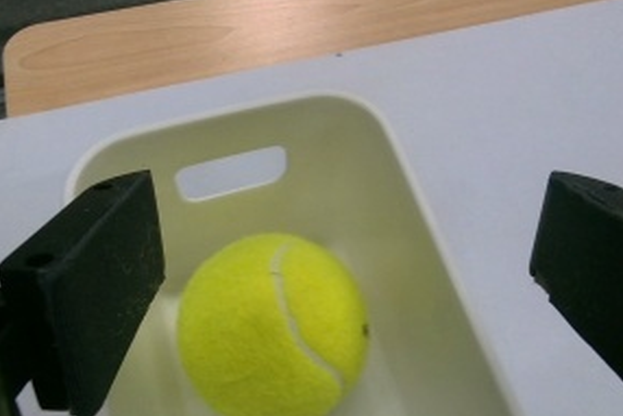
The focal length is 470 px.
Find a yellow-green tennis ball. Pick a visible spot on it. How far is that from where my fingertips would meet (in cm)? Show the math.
Where the fingertips would meet: pixel (338, 219), depth ≈ 10.8 cm
Yellow-green tennis ball: pixel (271, 319), depth ≈ 14.9 cm
Ahead = object depth - fingertip depth = 14.9 - 10.8 = 4.1 cm
Right of the fingertips ≈ -1.9 cm
Down from the fingertips ≈ 3.0 cm
Straight-line distance = √(ahead² + right² + down²) = √(4.1² + (-1.9)² + 3.0²) = 5.4 cm
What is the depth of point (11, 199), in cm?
23.9
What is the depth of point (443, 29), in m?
0.338
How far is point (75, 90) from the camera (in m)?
0.300
